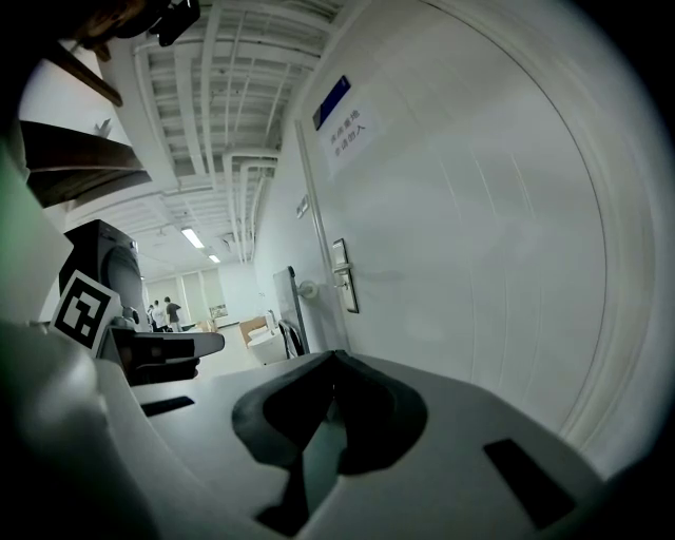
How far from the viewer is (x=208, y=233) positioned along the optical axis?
8.936 feet

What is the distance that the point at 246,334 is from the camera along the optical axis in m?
3.032

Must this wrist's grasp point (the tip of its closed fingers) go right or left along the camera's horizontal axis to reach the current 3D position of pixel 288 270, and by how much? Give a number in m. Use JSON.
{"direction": "left", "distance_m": 0.281}

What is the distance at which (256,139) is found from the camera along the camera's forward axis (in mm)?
1159

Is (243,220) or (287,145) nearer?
(287,145)

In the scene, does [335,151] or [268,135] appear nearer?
[335,151]

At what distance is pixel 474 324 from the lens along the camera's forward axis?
0.303 meters

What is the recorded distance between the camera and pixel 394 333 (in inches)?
20.64

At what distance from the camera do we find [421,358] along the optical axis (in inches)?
17.44

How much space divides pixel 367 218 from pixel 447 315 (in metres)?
0.390

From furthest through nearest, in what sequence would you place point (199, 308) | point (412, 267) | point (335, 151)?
point (199, 308) → point (335, 151) → point (412, 267)

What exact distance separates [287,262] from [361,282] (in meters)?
1.097

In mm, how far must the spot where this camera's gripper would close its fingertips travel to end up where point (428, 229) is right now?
391

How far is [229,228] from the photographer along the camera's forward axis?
2845mm

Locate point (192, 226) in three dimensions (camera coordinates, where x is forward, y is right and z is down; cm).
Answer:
(224.5, -262.5, -86.9)

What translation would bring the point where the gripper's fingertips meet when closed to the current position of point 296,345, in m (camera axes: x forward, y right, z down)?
(0.847, -0.249, 0.404)

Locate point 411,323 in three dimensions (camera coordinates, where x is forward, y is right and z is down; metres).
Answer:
(0.459, 0.233, 0.154)

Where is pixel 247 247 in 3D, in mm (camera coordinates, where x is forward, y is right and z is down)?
(3793, -2327, -692)

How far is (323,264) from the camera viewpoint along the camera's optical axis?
91.4 cm

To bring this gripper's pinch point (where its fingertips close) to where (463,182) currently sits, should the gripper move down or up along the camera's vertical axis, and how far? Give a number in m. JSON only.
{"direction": "up", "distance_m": 0.253}

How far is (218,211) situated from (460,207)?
3017 millimetres

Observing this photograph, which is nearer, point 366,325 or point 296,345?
point 366,325

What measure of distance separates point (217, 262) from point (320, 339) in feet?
16.541

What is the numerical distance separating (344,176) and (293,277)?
609mm

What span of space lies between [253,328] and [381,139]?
371.6 centimetres

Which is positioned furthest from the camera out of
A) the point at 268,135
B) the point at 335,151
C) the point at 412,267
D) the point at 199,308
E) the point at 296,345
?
the point at 199,308

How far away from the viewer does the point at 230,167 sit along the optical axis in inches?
46.07
